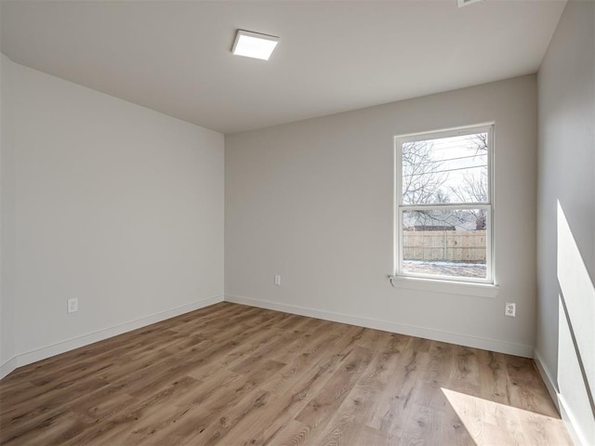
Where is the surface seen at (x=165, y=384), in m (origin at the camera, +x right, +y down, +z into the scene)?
(-1.01, 1.23, 2.35)

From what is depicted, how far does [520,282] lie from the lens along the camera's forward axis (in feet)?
9.32

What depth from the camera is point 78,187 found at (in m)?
3.01

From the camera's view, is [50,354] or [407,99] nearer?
[50,354]

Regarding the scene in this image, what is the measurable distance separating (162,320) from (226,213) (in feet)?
5.80

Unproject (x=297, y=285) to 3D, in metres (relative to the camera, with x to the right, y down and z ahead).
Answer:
(0.01, 0.84, 4.15)

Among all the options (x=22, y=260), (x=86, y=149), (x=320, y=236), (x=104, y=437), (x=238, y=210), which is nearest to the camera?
(x=104, y=437)

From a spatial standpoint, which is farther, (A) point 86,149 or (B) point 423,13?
(A) point 86,149

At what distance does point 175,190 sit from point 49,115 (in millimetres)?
1495

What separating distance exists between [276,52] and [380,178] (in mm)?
1781

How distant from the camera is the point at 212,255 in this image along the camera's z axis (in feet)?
15.2

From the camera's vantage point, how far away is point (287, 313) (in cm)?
418

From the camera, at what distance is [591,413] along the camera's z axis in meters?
1.50

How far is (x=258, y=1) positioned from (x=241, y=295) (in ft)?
12.3

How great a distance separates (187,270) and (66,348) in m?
1.57

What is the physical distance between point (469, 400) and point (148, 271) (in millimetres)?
3435

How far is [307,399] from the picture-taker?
2172 mm

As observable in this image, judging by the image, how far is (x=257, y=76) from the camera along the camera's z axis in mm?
2822

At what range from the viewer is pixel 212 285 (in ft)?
15.2

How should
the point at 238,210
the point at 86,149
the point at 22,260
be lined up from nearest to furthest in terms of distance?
the point at 22,260
the point at 86,149
the point at 238,210

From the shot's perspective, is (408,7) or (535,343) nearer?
(408,7)

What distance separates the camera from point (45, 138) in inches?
109

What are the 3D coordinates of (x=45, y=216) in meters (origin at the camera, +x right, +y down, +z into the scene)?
(-2.26, -0.06, 2.76)
